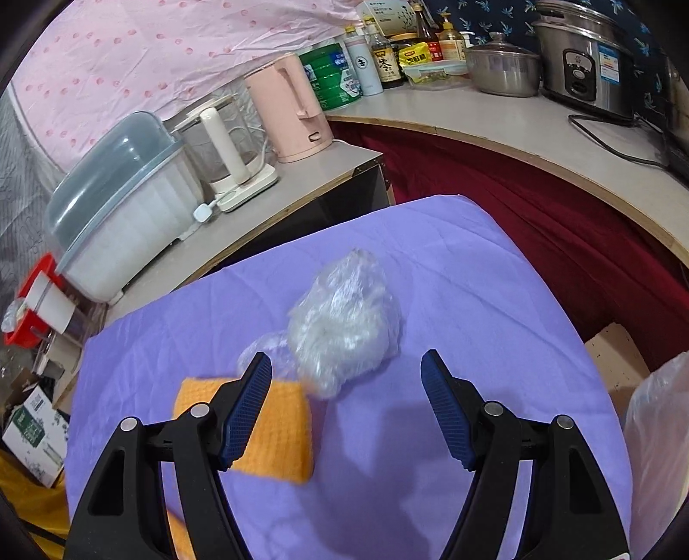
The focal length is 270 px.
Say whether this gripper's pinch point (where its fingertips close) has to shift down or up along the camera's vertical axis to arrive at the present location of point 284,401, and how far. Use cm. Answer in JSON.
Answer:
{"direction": "down", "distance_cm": 3.2}

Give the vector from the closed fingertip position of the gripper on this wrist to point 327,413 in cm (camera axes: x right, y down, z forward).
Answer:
(-1.3, 4.6, 3.5)

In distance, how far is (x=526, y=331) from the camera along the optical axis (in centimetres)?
15.6

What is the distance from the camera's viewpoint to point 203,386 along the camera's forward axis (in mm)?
181

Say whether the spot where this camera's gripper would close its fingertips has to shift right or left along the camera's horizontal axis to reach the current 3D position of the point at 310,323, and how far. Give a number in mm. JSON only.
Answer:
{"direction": "left", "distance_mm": 23}

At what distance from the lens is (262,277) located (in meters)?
0.270

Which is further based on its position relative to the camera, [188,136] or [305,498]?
[188,136]

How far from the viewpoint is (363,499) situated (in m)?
0.122

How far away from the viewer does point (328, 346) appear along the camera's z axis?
0.156 m

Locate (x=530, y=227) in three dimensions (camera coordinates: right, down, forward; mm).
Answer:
(315, -107, 370)

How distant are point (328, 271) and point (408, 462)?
127mm

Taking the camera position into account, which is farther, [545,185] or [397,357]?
[545,185]

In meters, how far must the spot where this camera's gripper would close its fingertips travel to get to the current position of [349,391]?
0.052

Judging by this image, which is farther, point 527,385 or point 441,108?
point 441,108

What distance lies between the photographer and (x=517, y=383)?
138 millimetres

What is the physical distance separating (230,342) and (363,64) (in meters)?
0.736

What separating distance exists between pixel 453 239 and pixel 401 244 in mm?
49

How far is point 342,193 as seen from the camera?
1.513ft

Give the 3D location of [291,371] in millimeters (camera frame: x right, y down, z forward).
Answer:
(-41, 61, 191)

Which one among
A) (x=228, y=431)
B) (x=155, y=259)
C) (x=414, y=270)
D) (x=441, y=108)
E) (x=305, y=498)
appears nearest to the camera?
(x=228, y=431)

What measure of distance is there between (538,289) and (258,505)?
0.858 ft

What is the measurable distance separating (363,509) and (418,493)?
3.4cm

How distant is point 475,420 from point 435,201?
250 mm

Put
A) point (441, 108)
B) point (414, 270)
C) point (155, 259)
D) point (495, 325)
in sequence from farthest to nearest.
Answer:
point (155, 259)
point (441, 108)
point (414, 270)
point (495, 325)

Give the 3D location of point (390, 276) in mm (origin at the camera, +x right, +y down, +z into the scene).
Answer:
(37, -11, 223)

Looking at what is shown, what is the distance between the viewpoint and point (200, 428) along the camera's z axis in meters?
0.064

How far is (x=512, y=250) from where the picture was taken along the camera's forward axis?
20.3 centimetres
